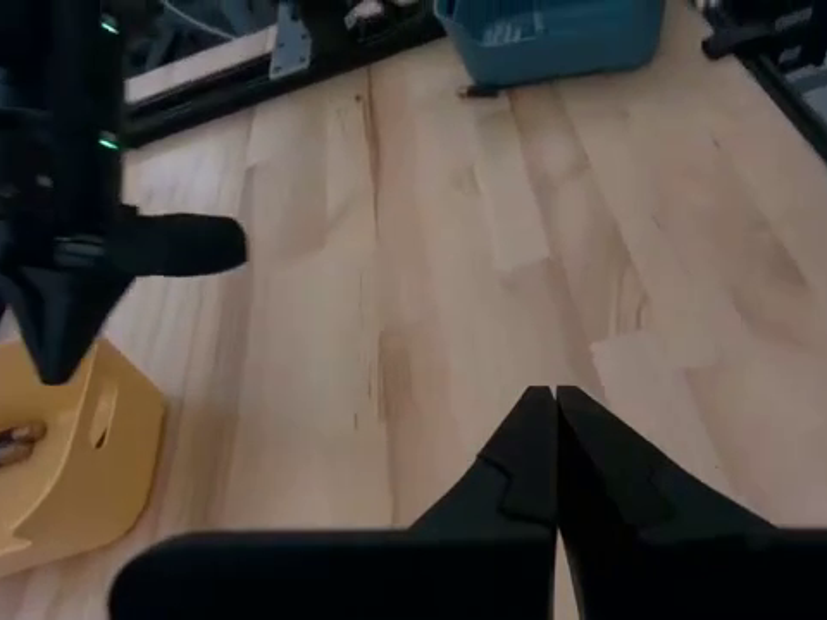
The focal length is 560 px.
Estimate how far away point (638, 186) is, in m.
0.421
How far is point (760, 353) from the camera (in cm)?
32.2
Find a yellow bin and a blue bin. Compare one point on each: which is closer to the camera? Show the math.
Yellow bin: at (37, 510), depth ≈ 29.6 cm
Blue bin: at (526, 42), depth ≈ 48.1 cm
Compare the depths: 29.6 < 48.1
Closer to the camera: yellow bin
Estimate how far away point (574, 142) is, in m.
0.467
